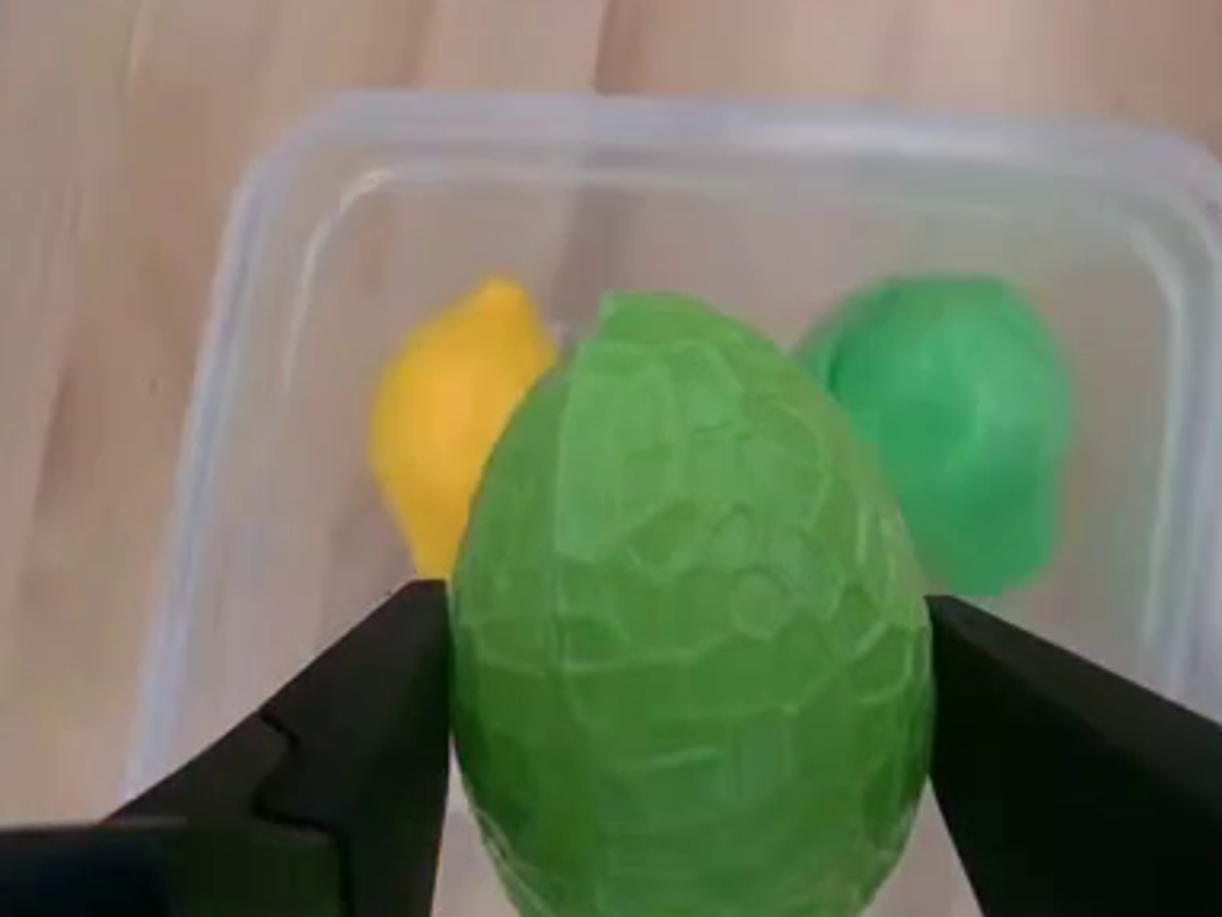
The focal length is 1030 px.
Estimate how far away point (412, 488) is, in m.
0.205
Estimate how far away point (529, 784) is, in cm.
8.8
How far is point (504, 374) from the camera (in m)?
0.200
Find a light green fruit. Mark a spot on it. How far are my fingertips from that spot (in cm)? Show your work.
Where the fingertips would meet: pixel (686, 639), depth ≈ 10.9 cm
Light green fruit: pixel (688, 641), depth ≈ 8.4 cm
Ahead = object depth - fingertip depth = 8.4 - 10.9 = -2.5 cm
Right of the fingertips ≈ -0.2 cm
Down from the fingertips ≈ -0.4 cm
Distance = √(ahead² + right² + down²) = √((-2.5)² + (-0.2)² + (-0.4)²) = 2.5 cm
